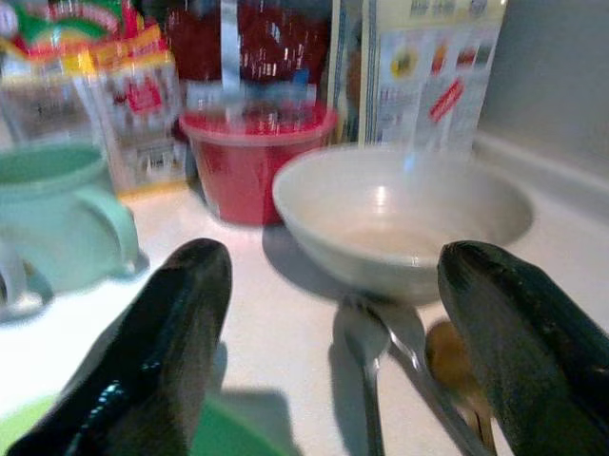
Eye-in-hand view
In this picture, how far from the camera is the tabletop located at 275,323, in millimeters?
216 millimeters or so.
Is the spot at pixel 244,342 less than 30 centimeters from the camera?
Yes
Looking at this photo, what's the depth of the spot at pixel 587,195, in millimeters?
That's 312 millimeters.
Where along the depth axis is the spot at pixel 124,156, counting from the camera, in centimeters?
Depth: 32.7 centimeters.
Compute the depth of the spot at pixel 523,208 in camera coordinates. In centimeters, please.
Depth: 21.3 centimeters.
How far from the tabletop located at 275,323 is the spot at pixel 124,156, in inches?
~8.3 inches
